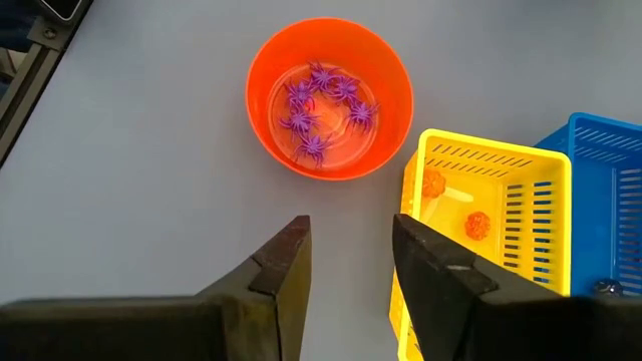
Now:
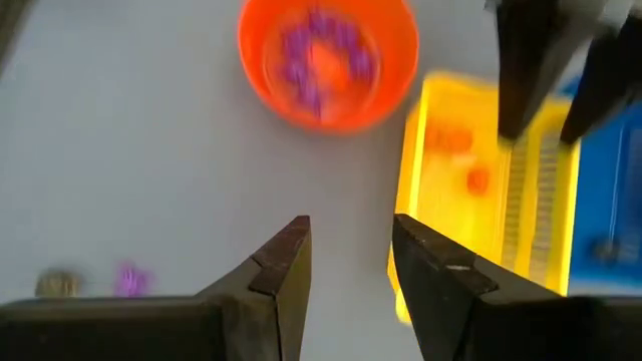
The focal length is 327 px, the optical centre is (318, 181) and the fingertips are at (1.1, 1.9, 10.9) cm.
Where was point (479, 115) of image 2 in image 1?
[475, 164]
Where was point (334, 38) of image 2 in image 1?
[335, 94]
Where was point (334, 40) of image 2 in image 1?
[335, 96]
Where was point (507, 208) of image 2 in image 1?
[505, 249]
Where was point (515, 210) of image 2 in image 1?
[513, 250]
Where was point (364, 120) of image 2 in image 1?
[365, 170]
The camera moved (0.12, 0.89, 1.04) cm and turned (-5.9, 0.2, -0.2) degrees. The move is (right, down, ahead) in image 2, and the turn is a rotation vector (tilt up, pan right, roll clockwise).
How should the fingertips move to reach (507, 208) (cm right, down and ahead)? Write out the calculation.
Same point in image 1: (505, 249)
Lens distortion: small
Without the rotation = (505, 249) rotated by (5.9, -0.2, 0.2) degrees = (500, 215)
Shift in x = 500 - 507 = -7 px, too small to triangulate
Depth by eye ≈ 25.8 cm
Right of the camera = (x - centre x) · depth / focal length = (507 - 318) · 25.8 / 327 = 14.9 cm
Down from the camera = (y - centre y) · depth / focal length = (208 - 181) · 25.8 / 327 = 2.1 cm
From the fingertips = (right, down, depth) - fingertips = (14.9, 2.1, 25.8) - (1.1, 1.9, 10.9) = (13.8, 0.2, 14.9) cm
Between the fingers? no
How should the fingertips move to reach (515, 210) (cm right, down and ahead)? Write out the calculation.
Same point in image 1: (513, 250)
Lens distortion: small
Without the rotation = (513, 250) rotated by (5.9, -0.2, 0.2) degrees = (508, 216)
Shift in x = 508 - 515 = -7 px, too small to triangulate
Depth by eye ≈ 25.1 cm
Right of the camera = (x - centre x) · depth / focal length = (515 - 318) · 25.1 / 327 = 15.1 cm
Down from the camera = (y - centre y) · depth / focal length = (210 - 181) · 25.1 / 327 = 2.2 cm
From the fingertips = (right, down, depth) - fingertips = (15.1, 2.2, 25.1) - (1.1, 1.9, 10.9) = (14.0, 0.3, 14.2) cm
Between the fingers? no
